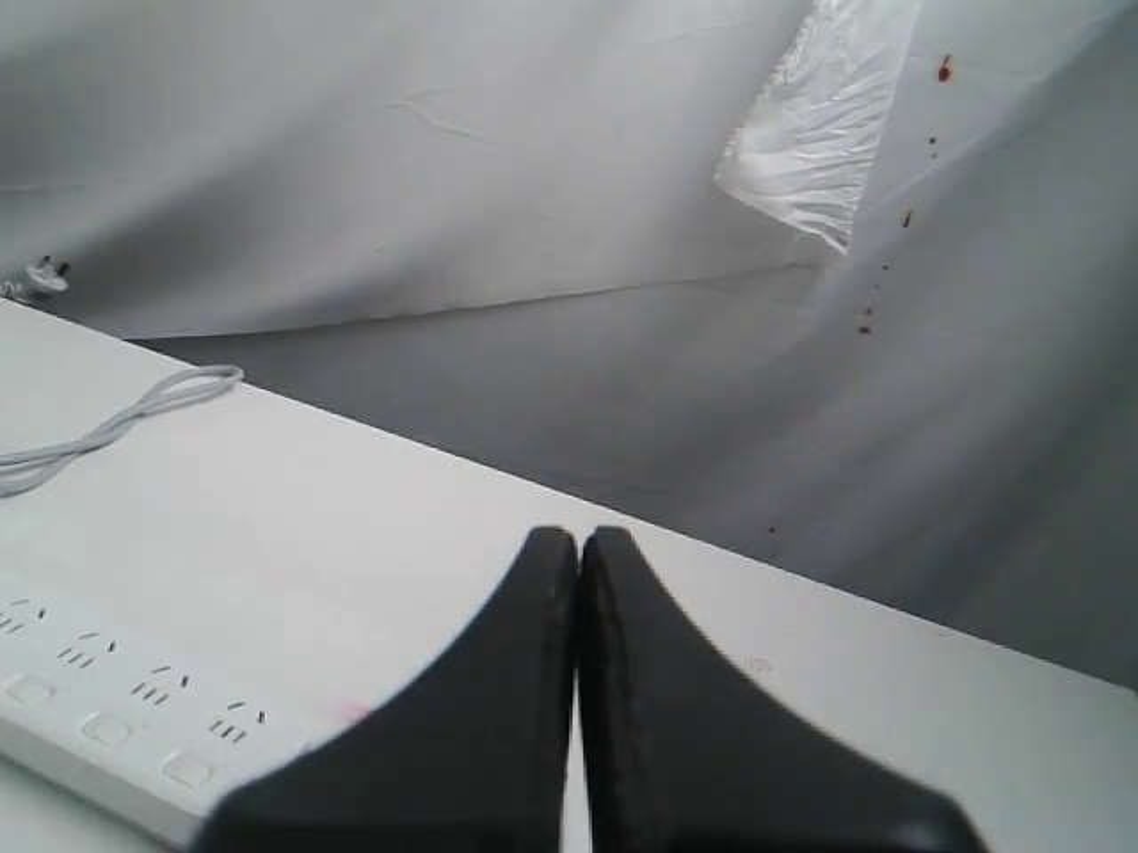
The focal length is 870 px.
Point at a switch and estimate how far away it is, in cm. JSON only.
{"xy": [187, 768], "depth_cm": 37.1}
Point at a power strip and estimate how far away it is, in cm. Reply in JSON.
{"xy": [152, 736], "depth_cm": 38.2}
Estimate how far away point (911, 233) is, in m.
0.852
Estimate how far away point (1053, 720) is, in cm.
60.6
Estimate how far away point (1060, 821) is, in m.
0.517
